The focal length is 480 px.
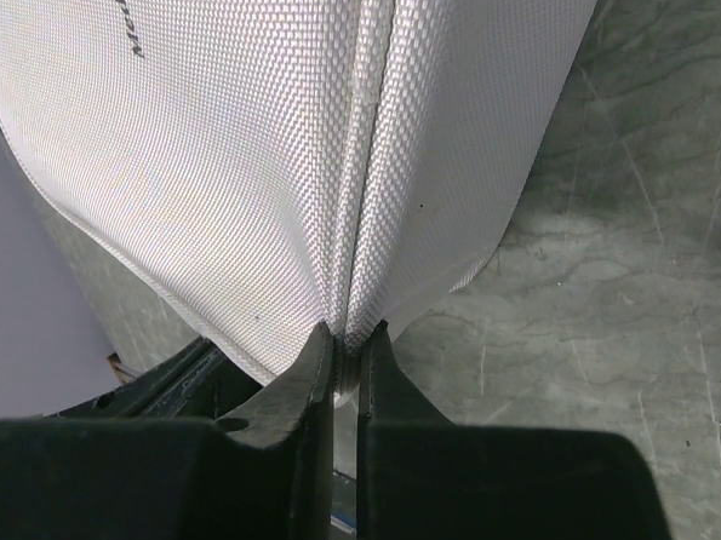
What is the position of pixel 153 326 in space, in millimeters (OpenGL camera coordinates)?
(-241, -66, -556)

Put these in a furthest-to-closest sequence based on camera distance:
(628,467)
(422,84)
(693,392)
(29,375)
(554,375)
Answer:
(29,375), (554,375), (693,392), (422,84), (628,467)

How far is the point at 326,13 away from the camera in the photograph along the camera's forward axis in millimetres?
91

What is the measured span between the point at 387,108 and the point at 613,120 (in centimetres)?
8.2

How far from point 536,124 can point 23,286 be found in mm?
789

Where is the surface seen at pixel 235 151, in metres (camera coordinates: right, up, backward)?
(-0.034, 0.032, -0.130)

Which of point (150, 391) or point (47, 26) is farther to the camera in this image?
point (150, 391)

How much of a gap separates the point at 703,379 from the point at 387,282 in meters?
0.117

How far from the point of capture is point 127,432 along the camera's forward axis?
0.033m

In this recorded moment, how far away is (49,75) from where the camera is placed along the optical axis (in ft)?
0.604

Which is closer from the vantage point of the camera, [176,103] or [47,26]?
[176,103]

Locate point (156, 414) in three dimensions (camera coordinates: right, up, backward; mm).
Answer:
(-86, -61, -200)

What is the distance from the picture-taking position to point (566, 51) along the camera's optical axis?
134 millimetres

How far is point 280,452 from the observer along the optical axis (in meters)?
0.044

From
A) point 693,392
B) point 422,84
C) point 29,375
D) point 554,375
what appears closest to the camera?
point 422,84

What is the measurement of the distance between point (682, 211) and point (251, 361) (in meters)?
0.153

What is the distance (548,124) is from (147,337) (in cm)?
56.4

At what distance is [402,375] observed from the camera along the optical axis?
0.321ft

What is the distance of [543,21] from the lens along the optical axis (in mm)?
118

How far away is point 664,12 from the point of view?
0.121 meters

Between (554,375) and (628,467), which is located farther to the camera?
(554,375)

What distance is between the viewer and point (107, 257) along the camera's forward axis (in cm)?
55.5

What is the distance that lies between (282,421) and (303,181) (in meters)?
0.060
